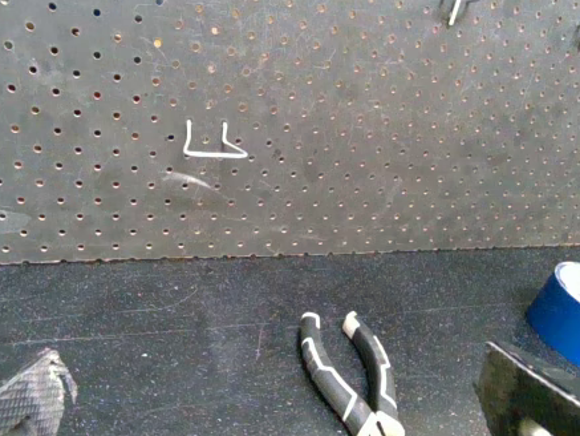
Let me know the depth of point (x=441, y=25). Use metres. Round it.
0.36 metres
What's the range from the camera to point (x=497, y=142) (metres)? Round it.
0.43 metres
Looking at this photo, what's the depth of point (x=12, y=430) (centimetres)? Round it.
8 centimetres
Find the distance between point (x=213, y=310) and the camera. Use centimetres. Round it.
32 centimetres
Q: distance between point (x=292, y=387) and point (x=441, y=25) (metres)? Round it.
0.30 metres
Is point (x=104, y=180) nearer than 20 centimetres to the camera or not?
No
